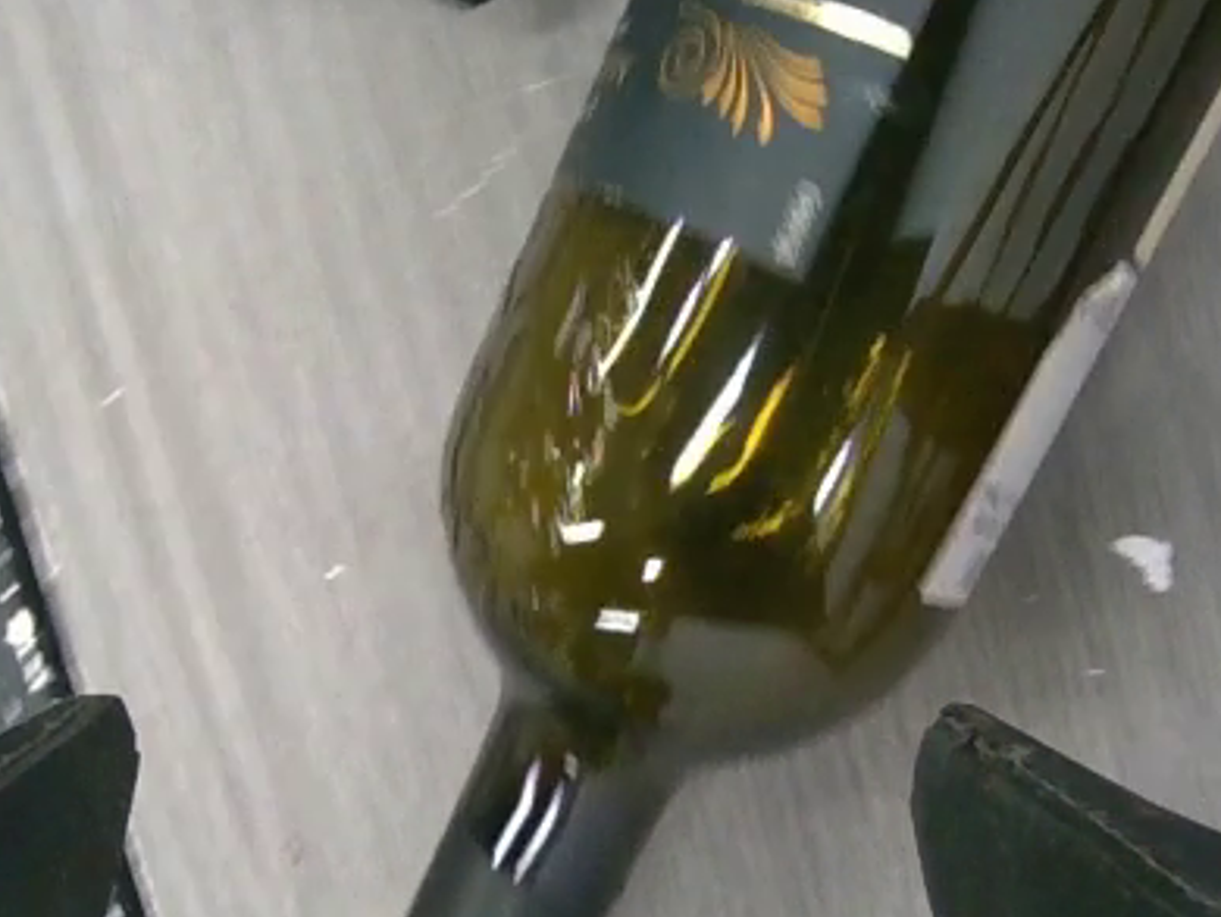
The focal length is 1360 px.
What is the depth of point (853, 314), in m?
0.15
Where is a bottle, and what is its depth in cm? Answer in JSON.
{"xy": [956, 1], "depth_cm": 14.0}
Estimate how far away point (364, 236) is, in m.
0.23
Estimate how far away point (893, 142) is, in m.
0.14
